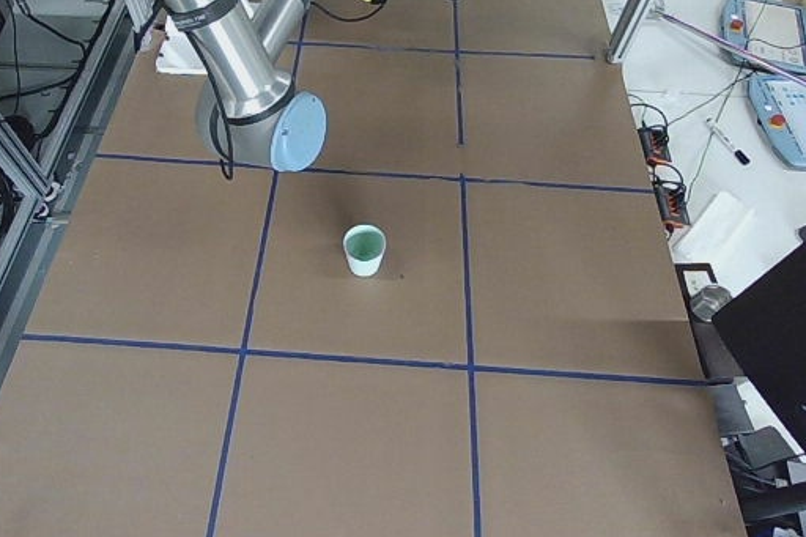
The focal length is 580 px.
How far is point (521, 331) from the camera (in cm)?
104.4
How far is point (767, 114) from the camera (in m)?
1.443
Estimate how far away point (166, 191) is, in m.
1.223
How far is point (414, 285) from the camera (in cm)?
109.6
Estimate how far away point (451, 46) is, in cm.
146.9
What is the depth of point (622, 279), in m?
1.101
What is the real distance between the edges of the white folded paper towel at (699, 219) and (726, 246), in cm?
7.6
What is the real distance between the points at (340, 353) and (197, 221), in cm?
39.9
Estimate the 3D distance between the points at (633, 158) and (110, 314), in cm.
111.7
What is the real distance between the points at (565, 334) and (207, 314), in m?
0.649
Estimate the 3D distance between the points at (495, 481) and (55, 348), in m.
0.775
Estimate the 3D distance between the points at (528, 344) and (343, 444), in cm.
36.5
